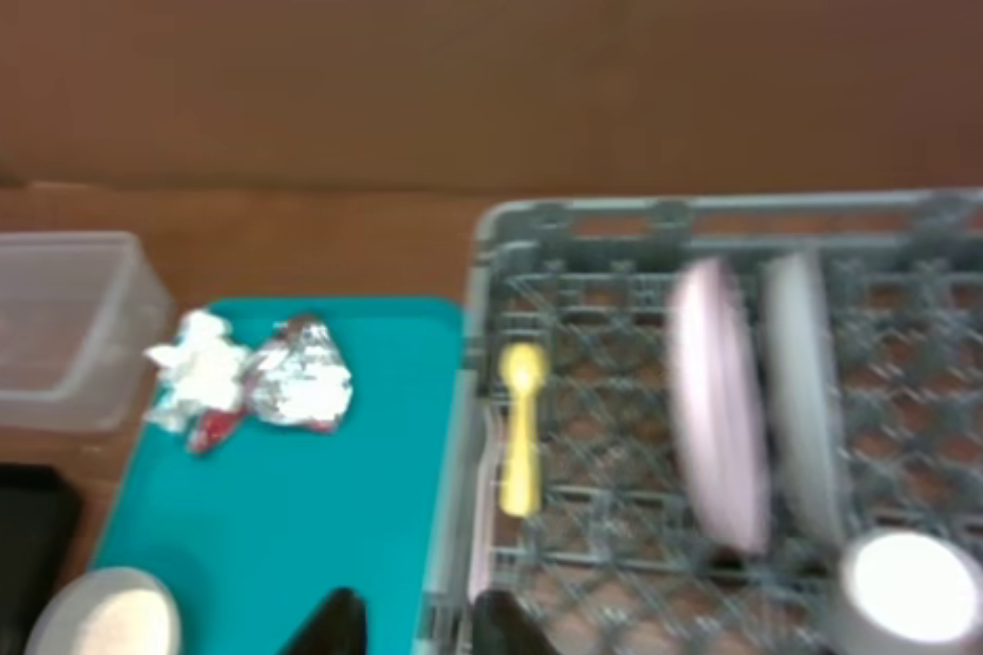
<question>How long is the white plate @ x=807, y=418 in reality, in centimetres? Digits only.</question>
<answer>16.0</answer>
